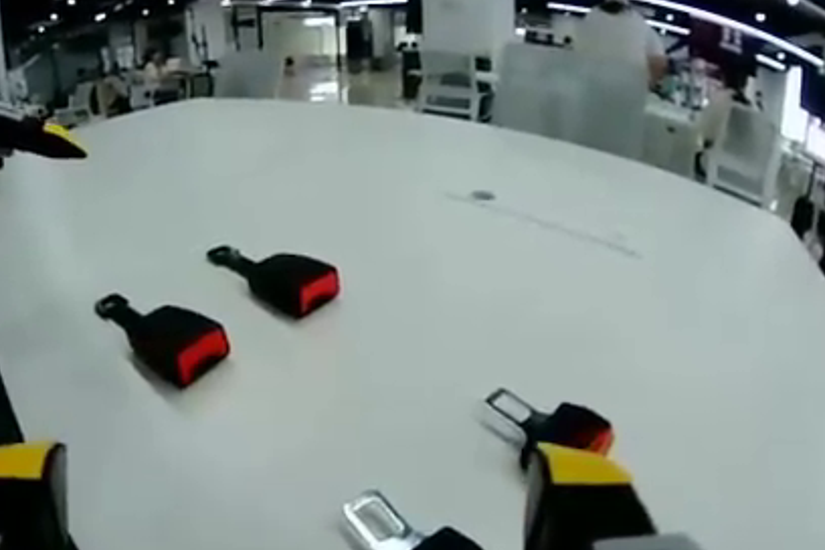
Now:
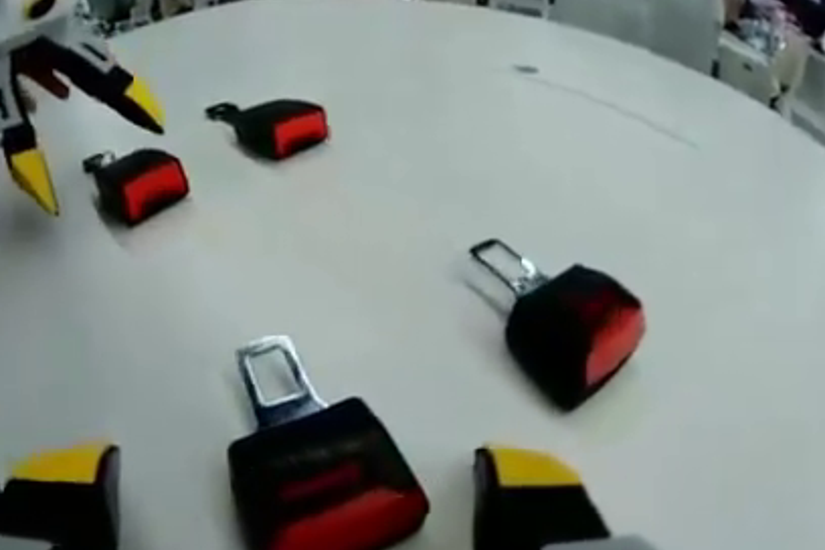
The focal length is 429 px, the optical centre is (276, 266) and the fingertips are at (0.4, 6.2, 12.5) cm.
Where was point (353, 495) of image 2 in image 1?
out of view
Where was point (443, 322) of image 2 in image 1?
[475, 459]
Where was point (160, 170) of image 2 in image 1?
[206, 338]
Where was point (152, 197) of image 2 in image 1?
[200, 363]
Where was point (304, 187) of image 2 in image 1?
[327, 345]
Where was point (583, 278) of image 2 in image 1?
[570, 413]
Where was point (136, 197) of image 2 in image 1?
[187, 364]
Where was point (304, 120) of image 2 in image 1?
[322, 281]
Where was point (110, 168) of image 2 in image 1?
[143, 325]
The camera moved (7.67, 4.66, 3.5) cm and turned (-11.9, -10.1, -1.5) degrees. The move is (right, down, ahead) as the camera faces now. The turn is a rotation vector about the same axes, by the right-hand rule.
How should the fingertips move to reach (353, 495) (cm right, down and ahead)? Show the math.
Match in image 1: out of view, so can't triangulate
Depth ~ 9.9 cm
Right of the camera ~ 2.0 cm
Down from the camera ~ 6.0 cm
From the fingertips = (right, down, depth) - fingertips = (2.0, 6.0, 9.9) - (0.4, 6.2, 12.5) = (1.6, -0.2, -2.6) cm
Between the fingers? maybe
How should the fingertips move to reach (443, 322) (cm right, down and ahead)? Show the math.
Match in image 1: (475, 459)
Lens distortion: too large to triangulate
Depth ~ 17.1 cm
Right of the camera ~ 7.1 cm
Down from the camera ~ 2.4 cm
From the fingertips = (right, down, depth) - fingertips = (7.1, 2.4, 17.1) - (0.4, 6.2, 12.5) = (6.7, -3.8, 4.6) cm
Between the fingers? no
